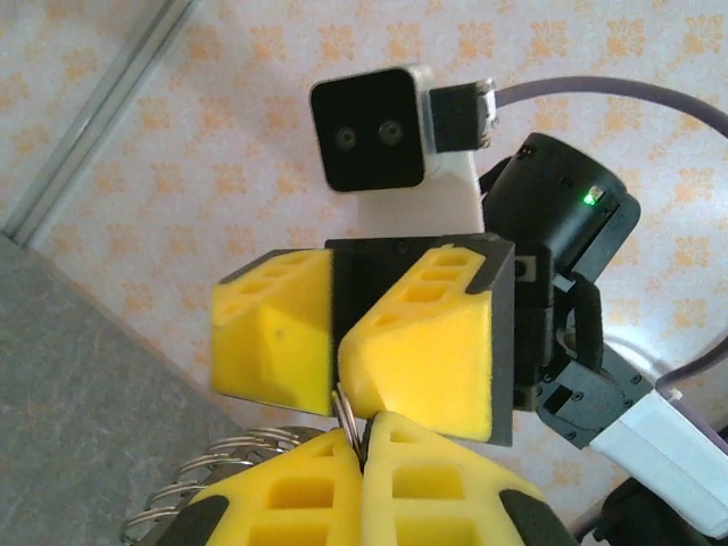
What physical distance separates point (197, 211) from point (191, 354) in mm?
237

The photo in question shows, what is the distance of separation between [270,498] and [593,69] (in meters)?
0.688

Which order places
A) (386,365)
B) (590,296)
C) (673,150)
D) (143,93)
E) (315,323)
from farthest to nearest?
(143,93), (673,150), (590,296), (315,323), (386,365)

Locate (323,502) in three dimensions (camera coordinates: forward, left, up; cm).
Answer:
(7.1, 0.6, -3.6)

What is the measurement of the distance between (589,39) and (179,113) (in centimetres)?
57.4

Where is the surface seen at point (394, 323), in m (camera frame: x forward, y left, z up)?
(0.094, -0.007, -0.010)

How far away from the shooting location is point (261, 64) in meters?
0.625

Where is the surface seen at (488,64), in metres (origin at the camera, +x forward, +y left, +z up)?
(0.602, -0.176, 0.284)

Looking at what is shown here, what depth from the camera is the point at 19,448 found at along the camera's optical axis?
446 millimetres

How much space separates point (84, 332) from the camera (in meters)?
0.623

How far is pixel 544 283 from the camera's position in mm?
160

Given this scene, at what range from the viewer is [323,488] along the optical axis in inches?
2.79

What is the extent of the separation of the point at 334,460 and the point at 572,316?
20.4cm

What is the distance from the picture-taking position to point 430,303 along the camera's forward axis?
0.101 metres

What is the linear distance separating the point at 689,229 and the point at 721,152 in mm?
106

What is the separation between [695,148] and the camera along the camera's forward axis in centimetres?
60.1

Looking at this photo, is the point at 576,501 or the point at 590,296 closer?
the point at 590,296

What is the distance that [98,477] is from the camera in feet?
1.572

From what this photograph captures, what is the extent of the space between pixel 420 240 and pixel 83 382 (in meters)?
0.559

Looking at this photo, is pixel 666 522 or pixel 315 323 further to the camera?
pixel 666 522

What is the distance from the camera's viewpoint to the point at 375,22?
23.69 inches

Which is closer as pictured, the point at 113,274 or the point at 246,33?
the point at 246,33

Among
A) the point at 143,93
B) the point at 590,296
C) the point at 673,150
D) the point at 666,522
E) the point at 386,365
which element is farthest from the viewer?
the point at 143,93
